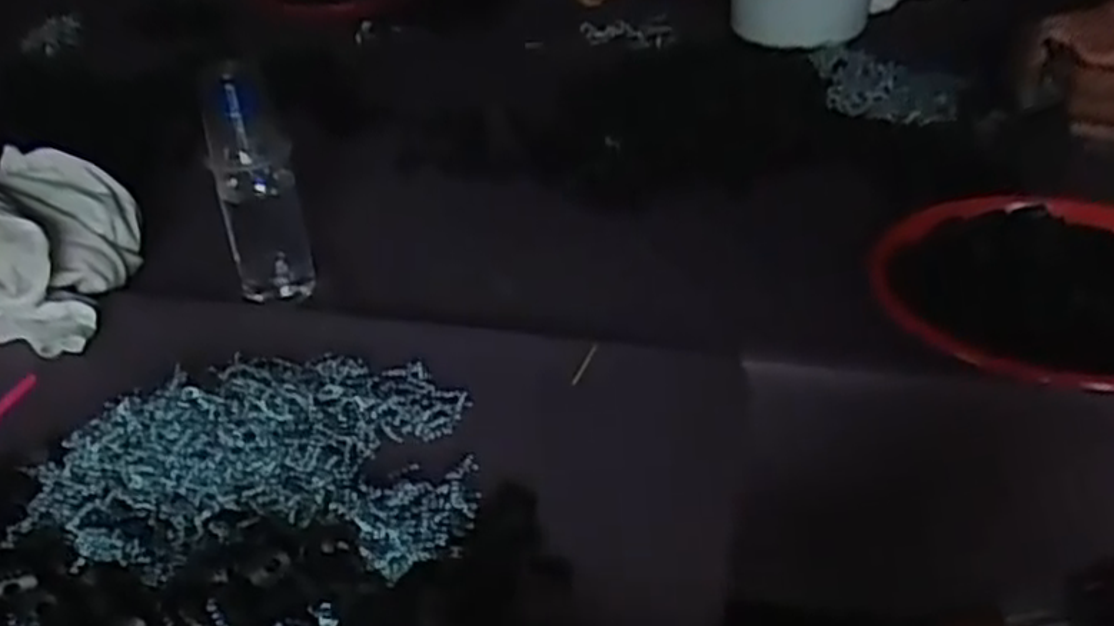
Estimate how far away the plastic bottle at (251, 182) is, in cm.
75.0
